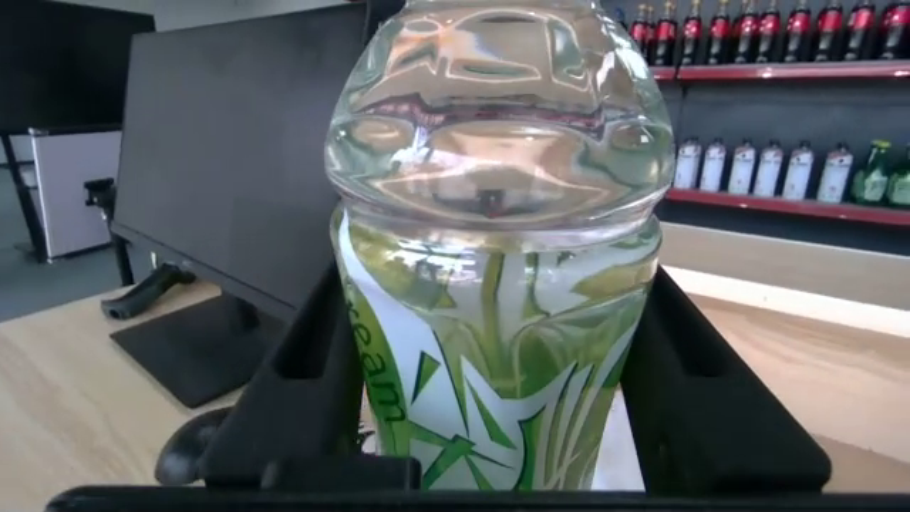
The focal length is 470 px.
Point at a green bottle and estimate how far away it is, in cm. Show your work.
Position in the image: (870, 179)
Edges: (869, 204), (871, 143)
Size in the image = sqrt((871 - 869)**2 + (204 - 143)**2) = 61 px
Real size ~ 18.7 cm
Distance = focal length * real size / size in the image = 470 * 18.7 / 61 = 144.1 cm
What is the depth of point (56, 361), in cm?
45.7
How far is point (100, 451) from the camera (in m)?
0.348
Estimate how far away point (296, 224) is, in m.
0.291
